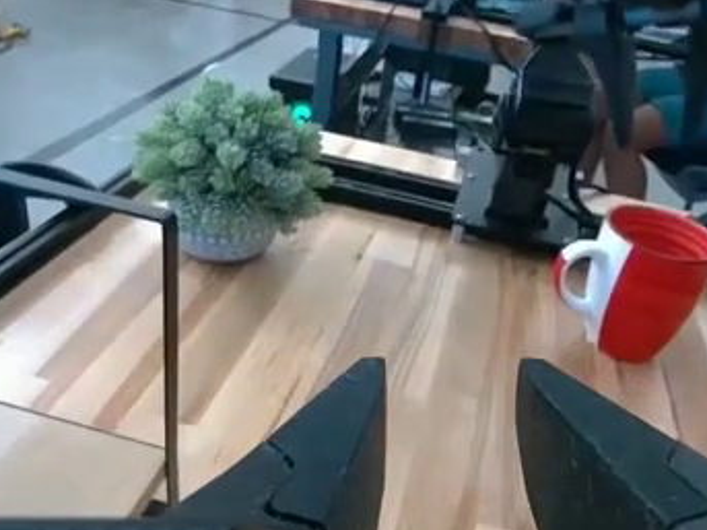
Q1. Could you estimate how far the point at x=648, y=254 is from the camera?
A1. It's 46.4 centimeters away.

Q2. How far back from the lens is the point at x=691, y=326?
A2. Approximately 57.5 centimeters.

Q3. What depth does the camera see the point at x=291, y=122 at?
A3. Close to 53.3 centimeters.

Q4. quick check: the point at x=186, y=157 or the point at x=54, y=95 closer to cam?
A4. It looks like the point at x=186, y=157 is nearer.

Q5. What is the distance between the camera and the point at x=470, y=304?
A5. It's 57.0 centimeters away.

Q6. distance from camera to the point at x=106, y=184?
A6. Roughly 63.6 centimeters.

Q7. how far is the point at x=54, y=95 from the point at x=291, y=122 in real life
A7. 303.7 centimeters or so.

